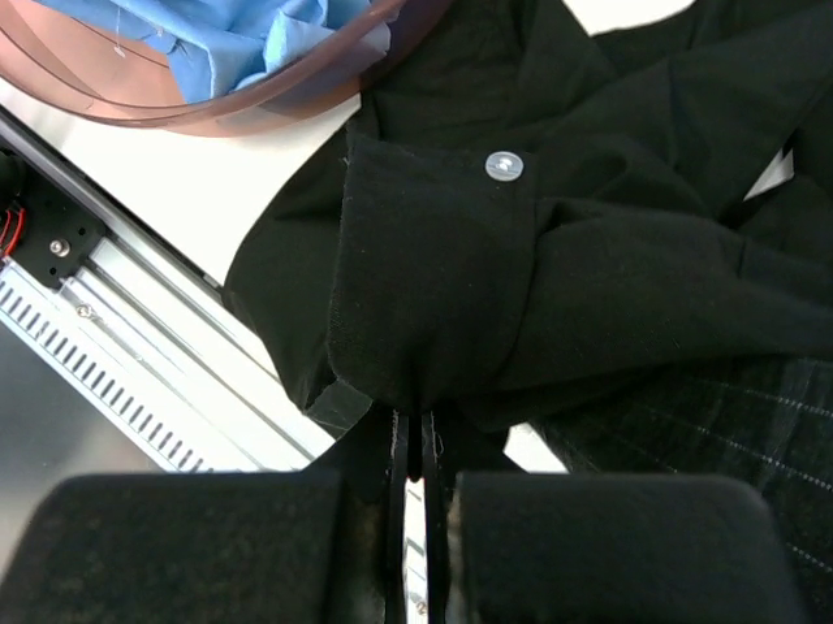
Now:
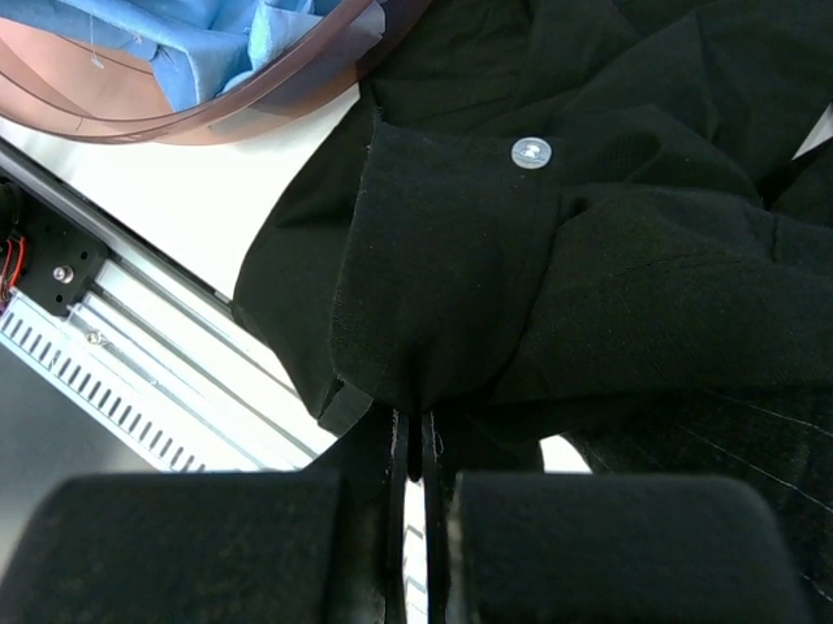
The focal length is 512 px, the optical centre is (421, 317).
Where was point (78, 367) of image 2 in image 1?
[65, 339]
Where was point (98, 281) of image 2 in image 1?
[92, 257]
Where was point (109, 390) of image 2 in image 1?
[94, 363]
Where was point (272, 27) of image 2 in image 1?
[288, 36]
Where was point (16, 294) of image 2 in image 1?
[9, 263]
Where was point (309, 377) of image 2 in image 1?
[291, 362]
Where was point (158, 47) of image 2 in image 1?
[176, 42]
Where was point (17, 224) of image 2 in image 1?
[18, 196]
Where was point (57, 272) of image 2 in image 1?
[54, 245]
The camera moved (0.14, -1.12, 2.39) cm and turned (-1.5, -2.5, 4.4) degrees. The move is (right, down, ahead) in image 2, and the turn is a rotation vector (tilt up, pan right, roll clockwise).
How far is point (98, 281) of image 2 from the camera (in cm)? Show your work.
In image 1: (92, 257)
Lens distortion: small
Without the rotation = (92, 257) rotated by (1.5, 2.5, -4.4) degrees = (118, 269)
Shift in x = 118 − 98 = 20 px
Pixels from centre = 118 − 421 = -303 px
Depth = (focal length × move right − pixels from centre × move ahead) / shift = (512 × 0.14 − (-303) × 2.39) / 20 = (71.68 − (-724.17)) / 20 = 795.85 / 20 = 39.8 cm
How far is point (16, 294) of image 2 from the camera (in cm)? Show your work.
In image 1: (9, 263)
Lens distortion: small
Without the rotation = (9, 263) rotated by (1.5, 2.5, -4.4) degrees = (40, 281)
Shift in x = 40 − 16 = 24 px
Pixels from centre = 40 − 421 = -381 px
Depth = (focal length × move right − pixels from centre × move ahead) / shift = (512 × 0.14 − (-381) × 2.39) / 24 = (71.68 − (-910.59)) / 24 = 982.27 / 24 = 40.9 cm
